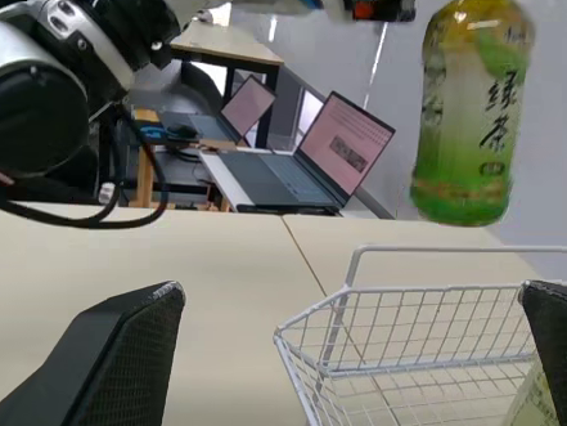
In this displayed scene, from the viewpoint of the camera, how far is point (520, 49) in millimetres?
242

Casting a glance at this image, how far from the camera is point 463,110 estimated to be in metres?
0.256

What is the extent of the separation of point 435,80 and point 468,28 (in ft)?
0.098

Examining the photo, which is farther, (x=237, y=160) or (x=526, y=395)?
(x=237, y=160)

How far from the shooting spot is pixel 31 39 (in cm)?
27.6

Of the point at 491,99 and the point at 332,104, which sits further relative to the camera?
the point at 332,104

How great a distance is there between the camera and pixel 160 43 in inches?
12.13

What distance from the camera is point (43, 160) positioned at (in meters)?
0.274

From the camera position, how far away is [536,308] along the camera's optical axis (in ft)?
0.314

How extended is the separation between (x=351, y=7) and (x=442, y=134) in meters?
0.091

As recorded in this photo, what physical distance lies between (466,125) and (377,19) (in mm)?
83

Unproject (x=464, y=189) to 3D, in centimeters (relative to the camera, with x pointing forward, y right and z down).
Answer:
(26.7, 9.8, -1.3)

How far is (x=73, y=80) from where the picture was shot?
0.267 metres

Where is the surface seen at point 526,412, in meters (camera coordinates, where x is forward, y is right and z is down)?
(0.156, 0.080, 0.066)

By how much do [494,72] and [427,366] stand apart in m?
0.159

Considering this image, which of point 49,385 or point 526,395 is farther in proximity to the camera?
point 526,395

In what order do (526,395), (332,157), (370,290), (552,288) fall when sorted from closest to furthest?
(552,288) < (526,395) < (370,290) < (332,157)

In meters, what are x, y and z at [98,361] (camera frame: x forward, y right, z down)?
(0.067, -0.024, 0.020)

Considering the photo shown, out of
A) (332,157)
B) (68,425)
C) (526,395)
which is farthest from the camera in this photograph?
(332,157)

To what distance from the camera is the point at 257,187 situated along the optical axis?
1122 millimetres

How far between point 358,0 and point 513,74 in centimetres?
9.5

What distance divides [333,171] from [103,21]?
3.031 ft

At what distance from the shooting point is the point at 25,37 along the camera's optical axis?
0.271 meters
